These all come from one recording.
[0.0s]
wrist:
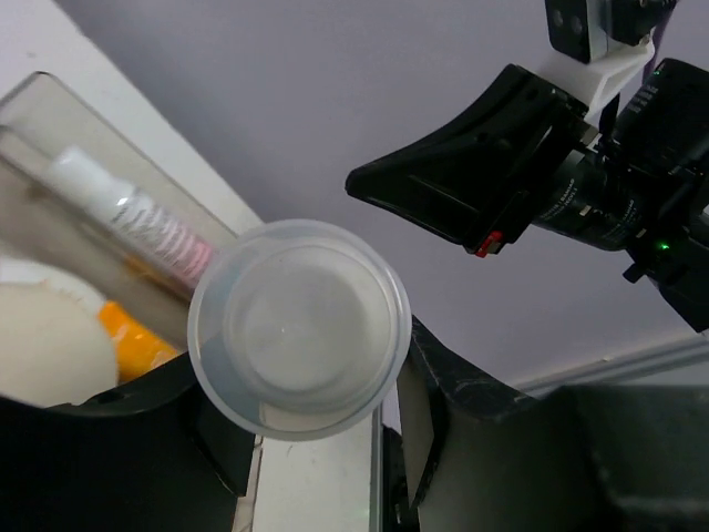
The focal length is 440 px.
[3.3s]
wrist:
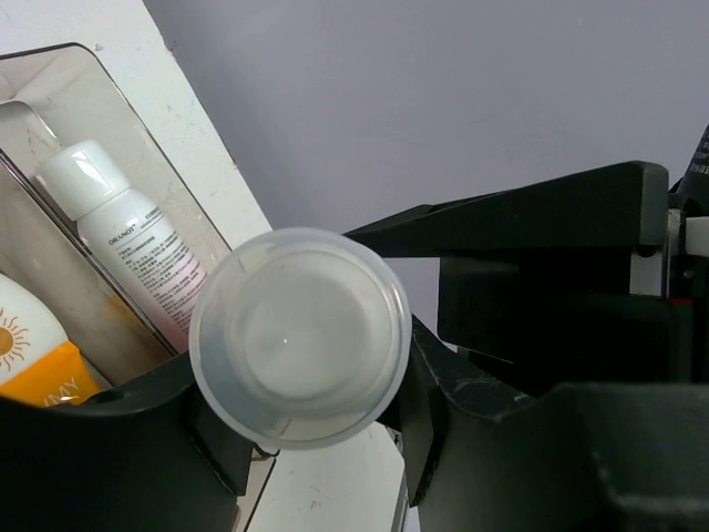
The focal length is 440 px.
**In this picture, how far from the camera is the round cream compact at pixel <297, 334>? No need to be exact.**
9 centimetres.

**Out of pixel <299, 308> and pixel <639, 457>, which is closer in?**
Pixel <639, 457>.

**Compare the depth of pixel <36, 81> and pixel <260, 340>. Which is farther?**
Pixel <36, 81>.

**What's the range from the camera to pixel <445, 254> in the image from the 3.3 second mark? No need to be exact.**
14 centimetres.

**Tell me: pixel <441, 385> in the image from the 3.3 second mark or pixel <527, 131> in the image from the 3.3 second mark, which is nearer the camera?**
Pixel <441, 385> in the image from the 3.3 second mark.

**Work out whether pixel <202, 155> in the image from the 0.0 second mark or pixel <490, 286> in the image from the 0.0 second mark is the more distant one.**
Pixel <490, 286> in the image from the 0.0 second mark.

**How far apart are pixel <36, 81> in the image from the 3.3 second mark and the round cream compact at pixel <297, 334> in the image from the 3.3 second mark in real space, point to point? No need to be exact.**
26 centimetres.

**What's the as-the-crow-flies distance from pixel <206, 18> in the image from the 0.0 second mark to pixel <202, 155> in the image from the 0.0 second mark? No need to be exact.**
15 centimetres.

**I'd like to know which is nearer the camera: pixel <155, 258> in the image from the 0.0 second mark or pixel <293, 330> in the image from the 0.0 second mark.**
Pixel <293, 330> in the image from the 0.0 second mark.

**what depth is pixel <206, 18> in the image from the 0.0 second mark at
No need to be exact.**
42 centimetres.

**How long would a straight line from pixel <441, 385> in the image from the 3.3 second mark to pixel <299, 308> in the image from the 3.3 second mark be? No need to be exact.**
3 centimetres.

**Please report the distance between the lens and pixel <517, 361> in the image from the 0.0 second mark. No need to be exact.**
78 centimetres.

